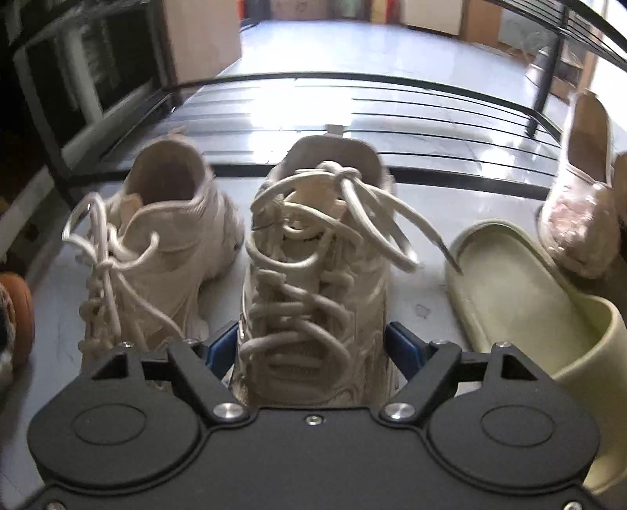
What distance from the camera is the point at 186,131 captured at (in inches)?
18.30

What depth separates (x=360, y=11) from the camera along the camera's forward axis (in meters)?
1.953

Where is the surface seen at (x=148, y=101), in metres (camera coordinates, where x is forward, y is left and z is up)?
(0.427, 0.319, 0.301)

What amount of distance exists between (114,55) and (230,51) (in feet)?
1.509

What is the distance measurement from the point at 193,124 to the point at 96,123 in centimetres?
20.3

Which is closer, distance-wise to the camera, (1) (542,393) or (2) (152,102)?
(1) (542,393)

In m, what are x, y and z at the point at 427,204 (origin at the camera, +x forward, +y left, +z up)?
(0.340, -0.138, 0.069)

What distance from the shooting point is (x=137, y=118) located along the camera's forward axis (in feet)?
1.330

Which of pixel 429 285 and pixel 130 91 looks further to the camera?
pixel 130 91

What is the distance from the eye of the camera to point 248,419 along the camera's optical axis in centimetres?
5.4

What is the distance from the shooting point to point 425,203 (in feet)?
1.123

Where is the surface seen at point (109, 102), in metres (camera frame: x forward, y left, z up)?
(0.352, 0.358, 0.272)

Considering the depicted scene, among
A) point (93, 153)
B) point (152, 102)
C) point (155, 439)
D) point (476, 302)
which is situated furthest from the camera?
point (152, 102)

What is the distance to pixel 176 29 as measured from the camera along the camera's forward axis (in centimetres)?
41.0

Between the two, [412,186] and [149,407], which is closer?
[149,407]

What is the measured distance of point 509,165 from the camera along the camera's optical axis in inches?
16.15

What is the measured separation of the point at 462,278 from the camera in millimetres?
249

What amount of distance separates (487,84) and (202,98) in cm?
99.3

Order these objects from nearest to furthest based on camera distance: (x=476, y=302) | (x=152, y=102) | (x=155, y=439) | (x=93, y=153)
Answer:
1. (x=155, y=439)
2. (x=476, y=302)
3. (x=93, y=153)
4. (x=152, y=102)

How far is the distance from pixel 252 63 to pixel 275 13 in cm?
195.4

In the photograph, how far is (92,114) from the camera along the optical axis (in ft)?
0.989

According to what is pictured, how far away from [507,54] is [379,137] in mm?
2557
